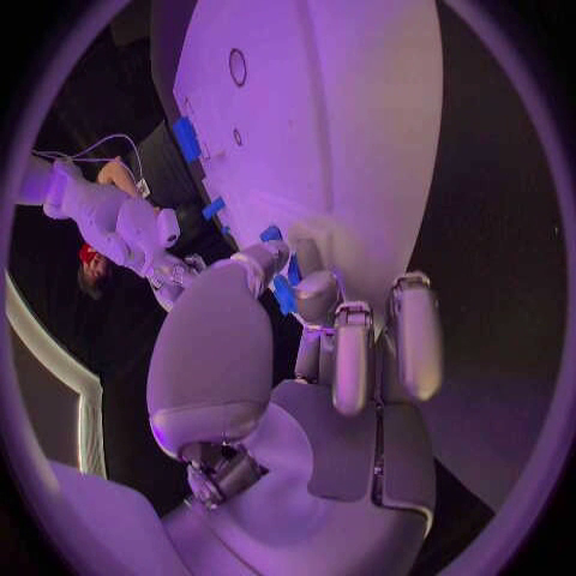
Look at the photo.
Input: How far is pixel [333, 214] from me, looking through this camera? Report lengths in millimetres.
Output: 102 mm.
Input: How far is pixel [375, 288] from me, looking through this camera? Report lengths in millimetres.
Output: 109 mm.
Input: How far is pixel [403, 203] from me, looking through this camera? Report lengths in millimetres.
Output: 63 mm.
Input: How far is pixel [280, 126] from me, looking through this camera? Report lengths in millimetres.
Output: 79 mm.
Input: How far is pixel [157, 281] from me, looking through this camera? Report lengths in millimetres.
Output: 235 mm.
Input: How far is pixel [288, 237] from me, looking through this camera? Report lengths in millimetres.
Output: 154 mm.
